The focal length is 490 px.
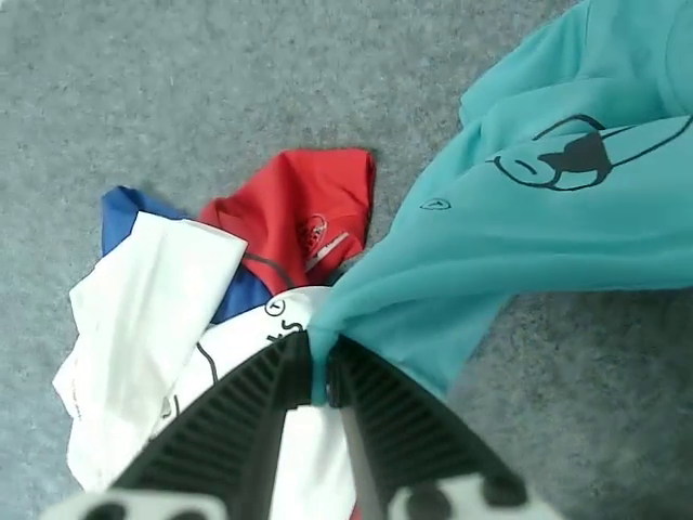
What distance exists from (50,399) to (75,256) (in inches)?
4.47

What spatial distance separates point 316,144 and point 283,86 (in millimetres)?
58

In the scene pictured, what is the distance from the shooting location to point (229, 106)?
15.08 inches

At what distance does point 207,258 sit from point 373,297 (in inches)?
6.33

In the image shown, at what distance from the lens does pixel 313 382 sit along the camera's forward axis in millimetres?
126

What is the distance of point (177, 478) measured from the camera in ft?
0.267

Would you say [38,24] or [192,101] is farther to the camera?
[38,24]

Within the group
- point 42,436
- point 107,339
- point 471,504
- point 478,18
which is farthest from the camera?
point 42,436

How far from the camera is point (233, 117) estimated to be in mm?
380

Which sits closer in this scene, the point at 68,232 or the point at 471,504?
the point at 471,504

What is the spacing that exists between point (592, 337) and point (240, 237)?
217 millimetres

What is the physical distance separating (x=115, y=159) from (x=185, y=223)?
18.4 centimetres

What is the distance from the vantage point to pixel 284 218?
0.305 meters

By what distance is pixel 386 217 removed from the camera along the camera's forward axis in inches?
12.83

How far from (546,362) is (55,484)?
362mm

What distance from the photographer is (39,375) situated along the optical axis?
1.280 ft

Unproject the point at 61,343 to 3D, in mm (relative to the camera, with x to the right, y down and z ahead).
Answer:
(-225, 66, 389)

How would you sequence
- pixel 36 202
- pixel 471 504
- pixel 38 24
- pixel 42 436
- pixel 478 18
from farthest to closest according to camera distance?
1. pixel 38 24
2. pixel 36 202
3. pixel 42 436
4. pixel 478 18
5. pixel 471 504

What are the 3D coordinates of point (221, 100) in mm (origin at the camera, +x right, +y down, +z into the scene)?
(-97, -127, 386)

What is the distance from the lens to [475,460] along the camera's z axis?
8.6cm

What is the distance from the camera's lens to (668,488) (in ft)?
0.833

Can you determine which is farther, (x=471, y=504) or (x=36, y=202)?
(x=36, y=202)

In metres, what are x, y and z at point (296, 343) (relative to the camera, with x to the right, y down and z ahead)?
(-0.012, 0.021, 0.125)
